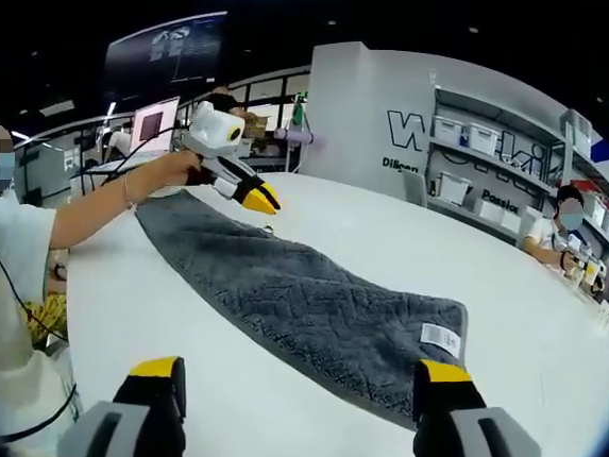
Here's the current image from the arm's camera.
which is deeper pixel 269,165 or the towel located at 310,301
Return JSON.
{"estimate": "pixel 269,165"}
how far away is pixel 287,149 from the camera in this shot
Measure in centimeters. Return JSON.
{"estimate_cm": 267.3}
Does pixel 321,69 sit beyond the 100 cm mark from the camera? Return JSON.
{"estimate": true}
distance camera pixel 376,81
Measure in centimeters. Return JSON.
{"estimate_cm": 229.0}
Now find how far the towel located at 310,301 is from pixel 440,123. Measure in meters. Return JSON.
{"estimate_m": 2.204}
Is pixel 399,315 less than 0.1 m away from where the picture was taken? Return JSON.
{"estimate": false}
